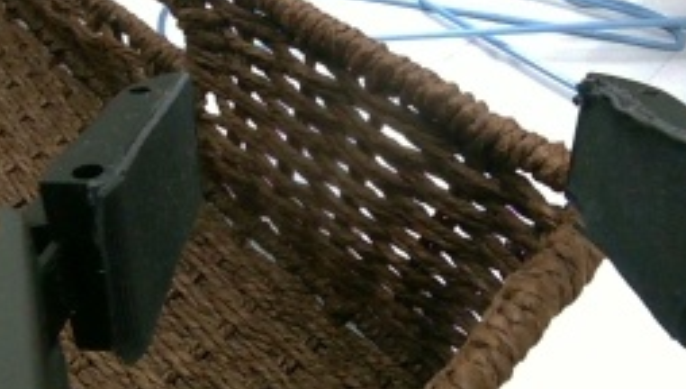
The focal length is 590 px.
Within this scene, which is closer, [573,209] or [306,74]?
[573,209]

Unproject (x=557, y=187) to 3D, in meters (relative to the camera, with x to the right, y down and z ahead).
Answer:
(0.045, -0.001, 0.122)

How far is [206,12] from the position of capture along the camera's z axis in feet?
0.62

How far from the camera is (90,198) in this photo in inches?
2.91

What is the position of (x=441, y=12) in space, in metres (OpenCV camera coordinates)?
(0.061, -0.114, 0.359)

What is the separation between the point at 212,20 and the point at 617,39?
0.890ft

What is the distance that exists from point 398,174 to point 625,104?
2.86 inches

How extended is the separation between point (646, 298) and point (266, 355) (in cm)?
15.1

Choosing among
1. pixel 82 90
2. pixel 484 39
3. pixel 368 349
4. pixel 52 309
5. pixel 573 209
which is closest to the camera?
pixel 52 309

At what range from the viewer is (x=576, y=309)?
236 millimetres

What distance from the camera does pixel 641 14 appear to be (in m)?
0.37

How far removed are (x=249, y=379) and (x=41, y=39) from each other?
8.63 inches

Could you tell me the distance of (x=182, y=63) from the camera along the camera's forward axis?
0.715ft

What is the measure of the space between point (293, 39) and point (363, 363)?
0.386 feet

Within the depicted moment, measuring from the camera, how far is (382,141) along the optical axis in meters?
0.16

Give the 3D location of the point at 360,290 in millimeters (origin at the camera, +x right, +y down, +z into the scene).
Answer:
(6, 34, 210)

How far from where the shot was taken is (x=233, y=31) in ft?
0.61

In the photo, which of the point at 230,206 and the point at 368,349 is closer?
the point at 368,349

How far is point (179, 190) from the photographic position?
101 millimetres

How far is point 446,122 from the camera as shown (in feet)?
0.45

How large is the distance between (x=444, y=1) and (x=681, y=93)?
0.493 ft

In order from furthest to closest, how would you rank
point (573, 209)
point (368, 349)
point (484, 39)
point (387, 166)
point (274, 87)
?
point (484, 39) → point (368, 349) → point (274, 87) → point (387, 166) → point (573, 209)
